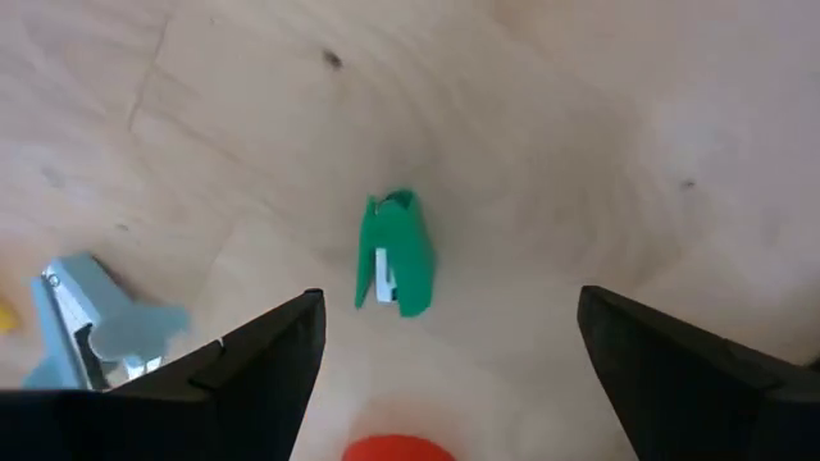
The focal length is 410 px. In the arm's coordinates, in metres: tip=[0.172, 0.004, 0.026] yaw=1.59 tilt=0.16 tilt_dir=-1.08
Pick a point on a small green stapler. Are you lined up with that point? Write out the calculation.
Small green stapler: pixel (392, 251)
Where the gripper would land: (456, 250)
Gap right in the picture ≈ -0.018 m
Gap up in the picture ≈ 0.004 m
Picture right, in the arm's axes = (cos(yaw), sin(yaw)) = (cos(1.59), sin(1.59)) = (-0.019, 1.000)
Picture up, in the arm's axes = (-sin(yaw), cos(yaw)) = (-1.000, -0.019)
Move = gap right * picture right + gap up * picture up = -0.018 * (-0.019, 1.000) + 0.004 * (-1.000, -0.019) = (-0.004, -0.018) m
Target = tip + move = (0.172, 0.004) + (-0.004, -0.018) = (0.168, -0.014) m
Length of the move = sqrt((-0.004)^2 + (-0.018)^2) = 0.018 m
Lined up (within 0.02 m)? 0.018 < 0.02, so yes
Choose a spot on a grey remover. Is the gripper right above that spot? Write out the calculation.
Grey remover: pixel (89, 314)
Where the gripper would land: (456, 250)
Gap right in the picture ≈ -0.129 m
Gap up in the picture ≈ -0.027 m
Picture right, in the arm's axes = (cos(yaw), sin(yaw)) = (cos(1.59), sin(1.59)) = (-0.019, 1.000)
Picture up, in the arm's axes = (-sin(yaw), cos(yaw)) = (-1.000, -0.019)
Move = gap right * picture right + gap up * picture up = -0.129 * (-0.019, 1.000) + (-0.027) * (-1.000, -0.019) = (0.029, -0.128) m
Target = tip + move = (0.172, 0.004) + (0.029, -0.128) = (0.201, -0.124) m
Length of the move = sqrt(0.029^2 + (-0.128)^2) = 0.131 m
Lined up (within 0.02 m)? 0.131 >= 0.02, so no
